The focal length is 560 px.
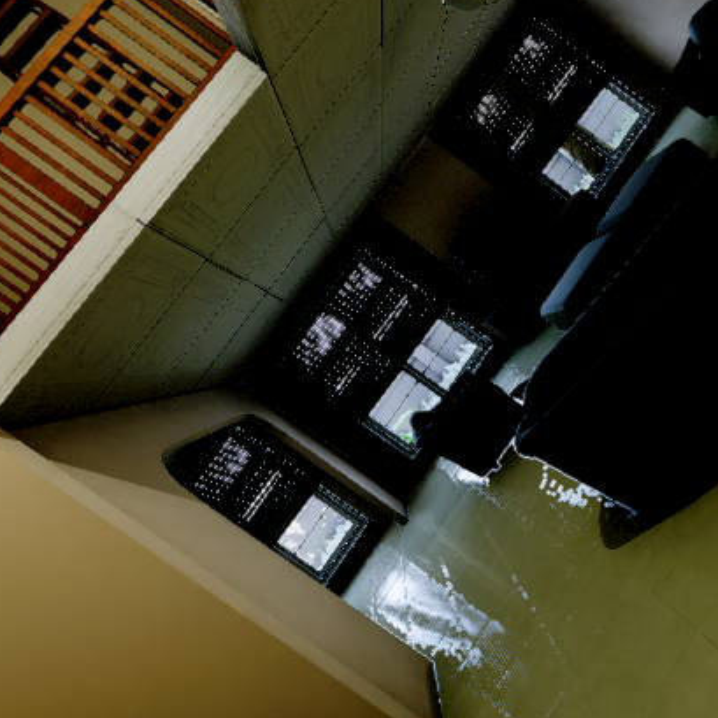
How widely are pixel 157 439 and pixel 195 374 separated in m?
1.42

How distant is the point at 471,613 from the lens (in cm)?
376

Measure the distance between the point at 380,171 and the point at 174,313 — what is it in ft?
12.0

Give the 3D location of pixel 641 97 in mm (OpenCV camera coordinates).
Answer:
(4242, -3927, 7615)

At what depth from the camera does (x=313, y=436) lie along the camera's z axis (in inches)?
311

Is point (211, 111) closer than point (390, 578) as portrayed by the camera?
Yes

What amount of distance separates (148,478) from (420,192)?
17.9 feet

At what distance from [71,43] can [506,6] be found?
569 cm

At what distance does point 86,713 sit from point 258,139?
9.96 ft

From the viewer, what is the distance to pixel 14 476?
2977 millimetres

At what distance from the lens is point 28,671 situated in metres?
2.98

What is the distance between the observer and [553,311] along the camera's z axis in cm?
527

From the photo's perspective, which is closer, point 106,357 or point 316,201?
point 106,357

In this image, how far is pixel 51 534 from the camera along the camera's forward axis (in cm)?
297

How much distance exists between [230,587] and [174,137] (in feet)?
7.58

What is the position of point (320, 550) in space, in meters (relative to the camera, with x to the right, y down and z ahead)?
(-0.80, 4.52, 14.18)

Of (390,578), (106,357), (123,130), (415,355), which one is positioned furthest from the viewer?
(415,355)

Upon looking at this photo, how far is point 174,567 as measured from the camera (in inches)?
116

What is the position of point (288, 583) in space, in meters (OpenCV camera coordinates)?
(-0.39, 1.34, 3.62)

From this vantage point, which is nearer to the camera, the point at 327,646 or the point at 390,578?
the point at 327,646

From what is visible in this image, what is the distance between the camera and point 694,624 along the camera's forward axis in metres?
1.94

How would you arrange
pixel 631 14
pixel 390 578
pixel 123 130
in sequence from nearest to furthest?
1. pixel 123 130
2. pixel 390 578
3. pixel 631 14

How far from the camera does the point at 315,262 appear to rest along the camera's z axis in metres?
7.06
